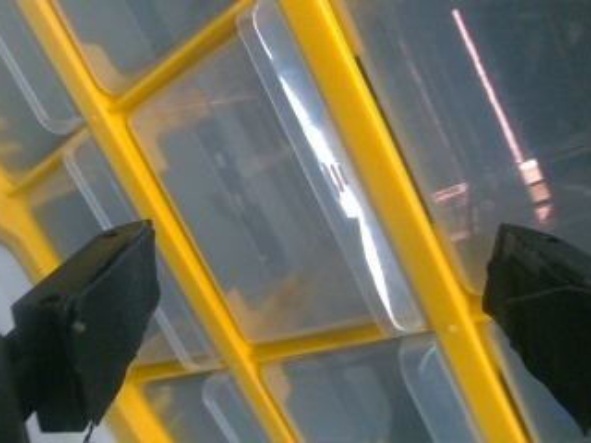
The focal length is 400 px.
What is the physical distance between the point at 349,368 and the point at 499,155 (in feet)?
0.315

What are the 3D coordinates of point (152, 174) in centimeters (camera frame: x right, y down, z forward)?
(-5.9, -2.0, 16.4)

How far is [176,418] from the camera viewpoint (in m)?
0.227

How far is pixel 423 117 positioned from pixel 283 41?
0.155 ft

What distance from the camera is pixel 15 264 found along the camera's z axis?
22.0cm

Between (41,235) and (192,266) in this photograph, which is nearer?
(192,266)

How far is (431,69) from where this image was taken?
0.116 m

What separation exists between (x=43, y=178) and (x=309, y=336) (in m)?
0.149

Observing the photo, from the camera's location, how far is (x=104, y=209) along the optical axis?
0.169 metres

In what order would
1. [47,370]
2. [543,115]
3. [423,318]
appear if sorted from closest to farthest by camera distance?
[47,370] < [543,115] < [423,318]

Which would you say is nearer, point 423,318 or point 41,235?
point 423,318

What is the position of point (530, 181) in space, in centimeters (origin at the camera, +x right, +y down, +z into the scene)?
(6.8, -1.2, 11.9)

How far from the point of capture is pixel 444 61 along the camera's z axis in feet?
0.377

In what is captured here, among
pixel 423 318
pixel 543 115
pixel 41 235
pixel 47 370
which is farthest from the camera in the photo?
pixel 41 235

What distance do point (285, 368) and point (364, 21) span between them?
0.138m

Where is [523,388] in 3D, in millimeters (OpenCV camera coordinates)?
(76, 56, 136)

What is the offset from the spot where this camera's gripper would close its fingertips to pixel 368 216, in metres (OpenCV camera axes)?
(0.019, -0.008, 0.016)

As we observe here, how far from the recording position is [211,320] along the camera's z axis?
0.176 m

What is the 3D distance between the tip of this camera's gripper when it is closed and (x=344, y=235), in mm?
21

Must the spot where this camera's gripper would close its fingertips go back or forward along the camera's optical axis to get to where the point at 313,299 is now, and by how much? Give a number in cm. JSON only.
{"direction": "forward", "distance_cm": 4.3}

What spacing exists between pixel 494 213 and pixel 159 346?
169mm

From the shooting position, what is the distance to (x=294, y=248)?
5.92 inches

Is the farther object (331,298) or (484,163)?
(331,298)

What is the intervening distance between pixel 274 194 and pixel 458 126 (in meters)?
0.064

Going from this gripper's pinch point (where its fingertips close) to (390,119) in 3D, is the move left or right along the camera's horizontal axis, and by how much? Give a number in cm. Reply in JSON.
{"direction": "right", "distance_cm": 2.4}

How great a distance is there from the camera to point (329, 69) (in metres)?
0.118

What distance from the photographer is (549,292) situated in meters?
0.075
